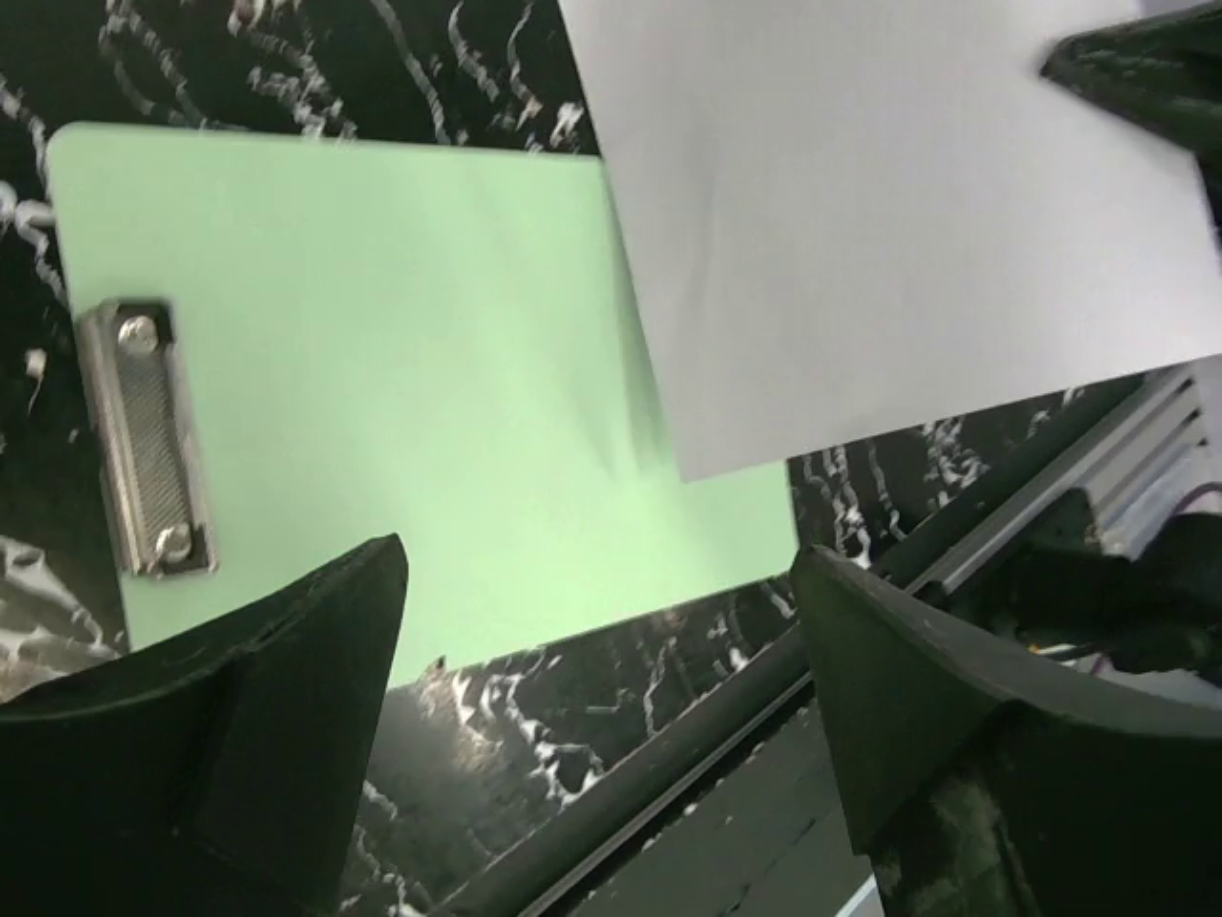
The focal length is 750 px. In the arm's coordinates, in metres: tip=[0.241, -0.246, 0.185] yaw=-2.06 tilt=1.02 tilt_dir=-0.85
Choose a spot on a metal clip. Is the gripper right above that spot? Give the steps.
Metal clip: pixel (125, 335)
Spot straight below the gripper: (388, 530)
Gap right in the picture ≈ -0.093 m
Gap up in the picture ≈ 0.067 m
Picture right, in the arm's axes = (cos(yaw), sin(yaw)) = (cos(-2.06), sin(-2.06)) = (-0.470, -0.883)
Picture up, in the arm's axes = (-sin(yaw), cos(yaw)) = (0.883, -0.470)
Move = gap right × picture right + gap up × picture up = -0.093 × (-0.470, -0.883) + 0.067 × (0.883, -0.470) = (0.103, 0.051) m
New position = tip + move = (0.241, -0.246) + (0.103, 0.051) = (0.344, -0.195) m
Length of the move = √(0.103² + 0.051²) = 0.115 m
Lined up (within 0.02 m)? 0.115 ≥ 0.02, so no
